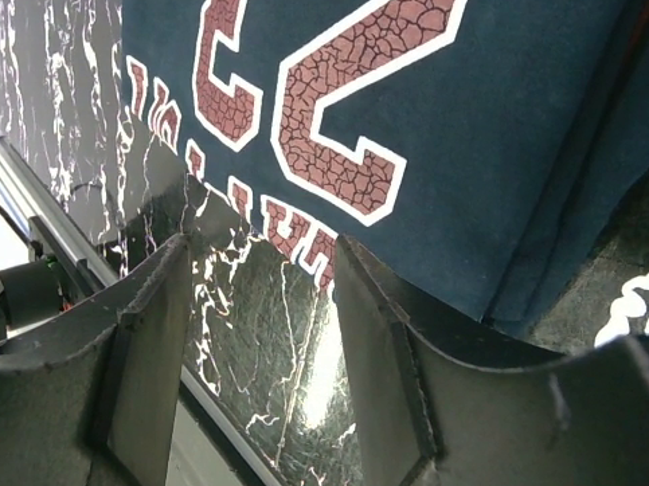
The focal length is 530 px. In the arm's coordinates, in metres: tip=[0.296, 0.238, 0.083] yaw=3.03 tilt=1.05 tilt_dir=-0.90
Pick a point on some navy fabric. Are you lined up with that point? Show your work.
Navy fabric: pixel (508, 125)
Where the gripper would land if lowered straight down: (375, 216)
Offset right in the picture ≈ 0.043 m
Offset up in the picture ≈ 0.035 m
Picture right, in the arm's axes = (cos(yaw), sin(yaw)) = (cos(3.03), sin(3.03)) = (-0.994, 0.111)
Picture up, in the arm's axes = (-sin(yaw), cos(yaw)) = (-0.111, -0.994)
Move = offset right · picture right + offset up · picture up = 0.043 · (-0.994, 0.111) + 0.035 · (-0.111, -0.994) = (-0.047, -0.030) m
Target = tip + move = (0.296, 0.238) + (-0.047, -0.030) = (0.249, 0.208) m
Length of the move = √((-0.047)² + (-0.030)²) = 0.056 m
Lined up (within 0.02 m)? 0.056 ≥ 0.02, so no
